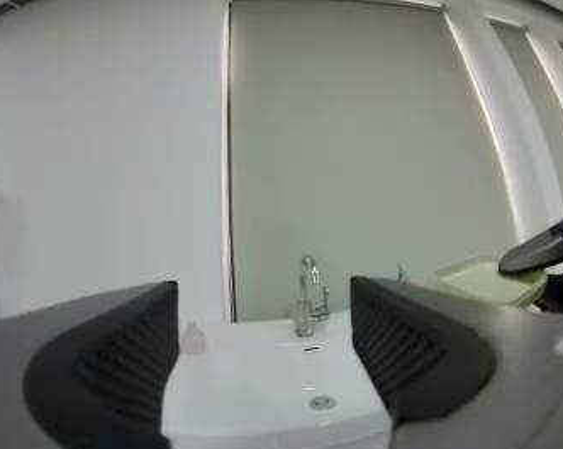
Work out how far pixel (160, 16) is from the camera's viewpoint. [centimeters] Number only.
92.2
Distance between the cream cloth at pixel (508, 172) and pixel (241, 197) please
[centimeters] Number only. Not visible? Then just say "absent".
absent
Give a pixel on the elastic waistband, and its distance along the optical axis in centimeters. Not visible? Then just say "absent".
absent
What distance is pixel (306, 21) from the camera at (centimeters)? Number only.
114.8
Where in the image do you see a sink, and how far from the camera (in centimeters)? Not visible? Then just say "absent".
(272, 380), 63.6 centimeters
